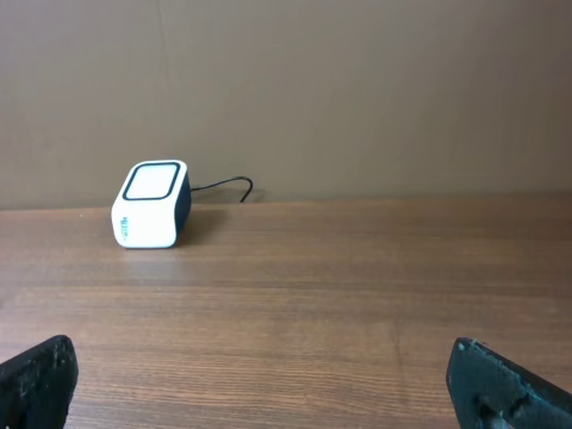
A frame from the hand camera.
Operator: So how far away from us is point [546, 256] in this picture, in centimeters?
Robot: 45.3 centimeters
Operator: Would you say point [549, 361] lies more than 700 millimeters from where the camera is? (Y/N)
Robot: N
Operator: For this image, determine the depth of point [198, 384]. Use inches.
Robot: 12.2 inches
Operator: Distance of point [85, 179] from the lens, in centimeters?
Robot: 64.9 centimeters
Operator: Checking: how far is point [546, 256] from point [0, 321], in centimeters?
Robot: 60.7 centimeters
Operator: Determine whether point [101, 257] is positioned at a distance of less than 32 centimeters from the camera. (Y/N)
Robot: N
